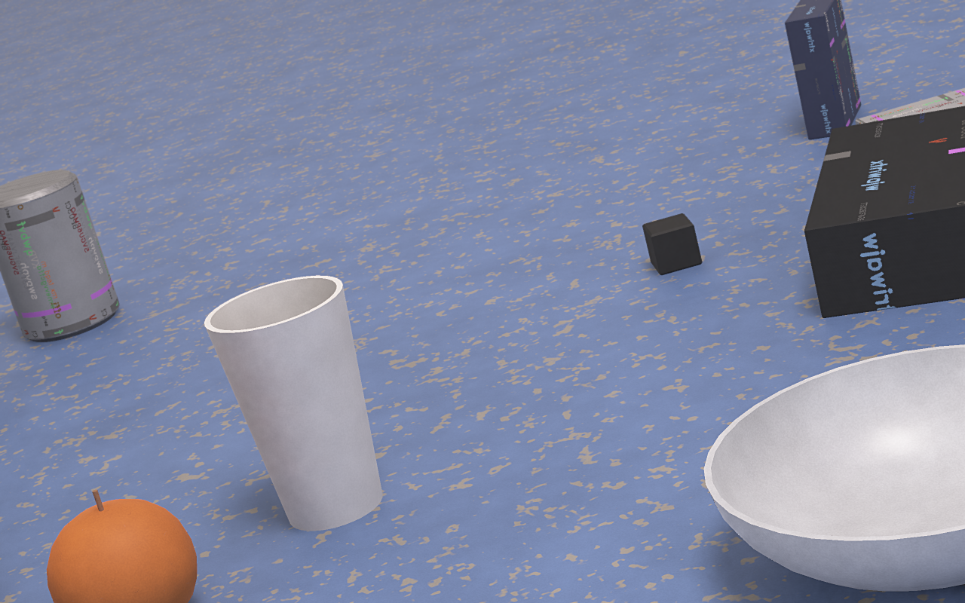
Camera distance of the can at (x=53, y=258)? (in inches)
54 in from the camera.
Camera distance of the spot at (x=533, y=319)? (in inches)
46 in from the camera.
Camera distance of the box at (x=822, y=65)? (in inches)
53 in from the camera.
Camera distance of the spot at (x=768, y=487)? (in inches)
32 in from the camera.
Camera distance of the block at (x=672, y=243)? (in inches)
46 in from the camera.
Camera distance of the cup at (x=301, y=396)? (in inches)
36 in from the camera.
